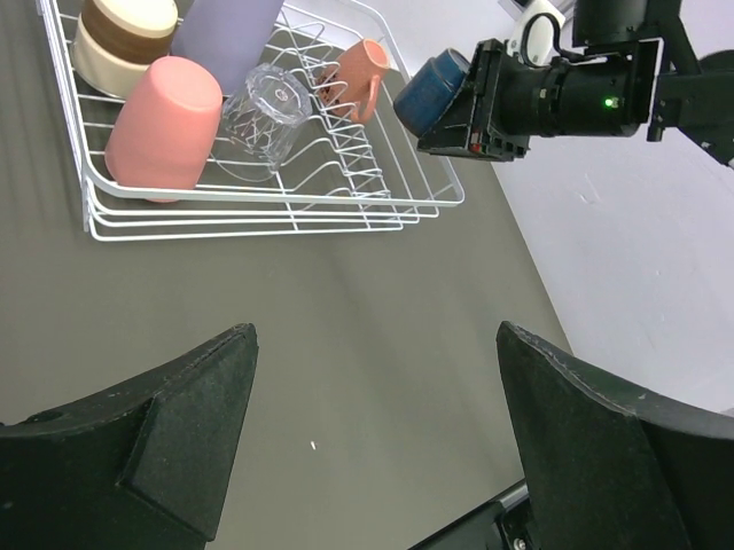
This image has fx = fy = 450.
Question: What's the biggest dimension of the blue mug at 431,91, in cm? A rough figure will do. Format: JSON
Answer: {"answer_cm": 9}

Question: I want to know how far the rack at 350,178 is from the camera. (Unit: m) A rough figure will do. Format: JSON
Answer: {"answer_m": 0.59}

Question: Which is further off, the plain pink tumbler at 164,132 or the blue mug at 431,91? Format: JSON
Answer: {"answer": "blue mug"}

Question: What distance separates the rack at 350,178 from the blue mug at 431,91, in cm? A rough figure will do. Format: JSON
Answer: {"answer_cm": 18}

